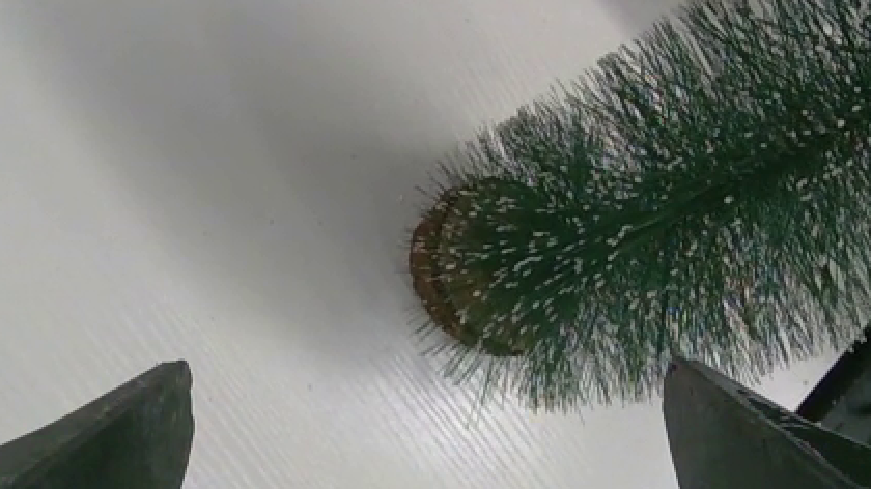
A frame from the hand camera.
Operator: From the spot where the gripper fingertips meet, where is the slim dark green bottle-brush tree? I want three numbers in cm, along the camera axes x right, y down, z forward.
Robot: [9.8, -4.8, 7.3]
